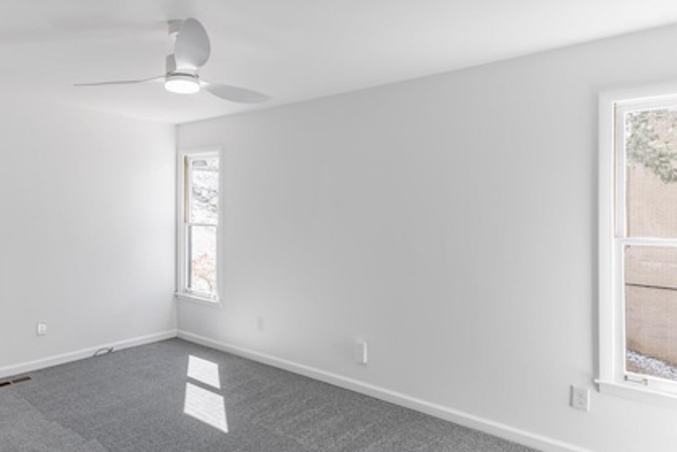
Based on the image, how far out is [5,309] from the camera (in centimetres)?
371

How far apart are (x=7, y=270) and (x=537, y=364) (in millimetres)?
4140

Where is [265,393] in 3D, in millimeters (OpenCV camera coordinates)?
(-592, 1342, 3705)

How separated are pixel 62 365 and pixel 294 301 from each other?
2.24 metres

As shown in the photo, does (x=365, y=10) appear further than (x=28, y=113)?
No

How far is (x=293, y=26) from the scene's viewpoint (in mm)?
2616

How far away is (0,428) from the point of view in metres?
2.78

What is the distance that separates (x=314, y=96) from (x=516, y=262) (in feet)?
6.74

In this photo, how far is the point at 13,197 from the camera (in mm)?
3771

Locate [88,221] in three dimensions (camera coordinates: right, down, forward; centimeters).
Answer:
(-244, -4, 433)

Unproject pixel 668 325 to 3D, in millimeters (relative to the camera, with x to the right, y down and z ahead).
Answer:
(1765, 553, 2874)

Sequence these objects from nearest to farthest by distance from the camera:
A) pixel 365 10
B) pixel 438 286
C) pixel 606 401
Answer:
1. pixel 365 10
2. pixel 606 401
3. pixel 438 286

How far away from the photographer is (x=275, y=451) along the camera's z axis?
2.79 meters

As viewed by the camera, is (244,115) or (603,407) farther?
(244,115)

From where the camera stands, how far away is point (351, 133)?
3934mm

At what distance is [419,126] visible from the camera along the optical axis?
3.61 metres

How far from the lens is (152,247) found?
494 centimetres

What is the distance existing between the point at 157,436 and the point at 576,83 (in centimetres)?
331

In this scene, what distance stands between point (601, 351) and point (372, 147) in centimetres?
202

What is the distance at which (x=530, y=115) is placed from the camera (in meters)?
3.18

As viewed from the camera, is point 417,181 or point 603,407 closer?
point 603,407

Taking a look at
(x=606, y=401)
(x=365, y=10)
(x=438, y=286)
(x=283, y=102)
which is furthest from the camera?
(x=283, y=102)

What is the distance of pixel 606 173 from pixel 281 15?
200 cm
